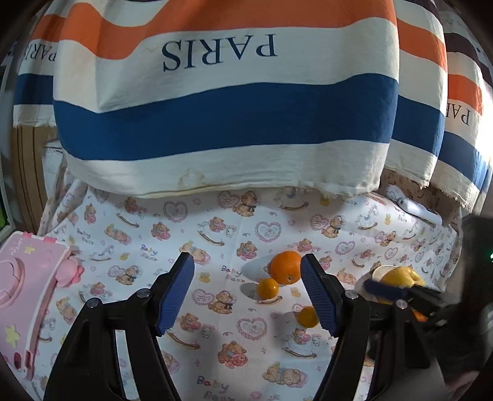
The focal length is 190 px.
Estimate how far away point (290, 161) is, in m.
0.184
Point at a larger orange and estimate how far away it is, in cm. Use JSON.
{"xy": [285, 265], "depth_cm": 24.6}
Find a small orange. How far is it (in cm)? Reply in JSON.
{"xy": [267, 288], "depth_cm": 22.6}
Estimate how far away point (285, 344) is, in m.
0.172
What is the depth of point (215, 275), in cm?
25.4
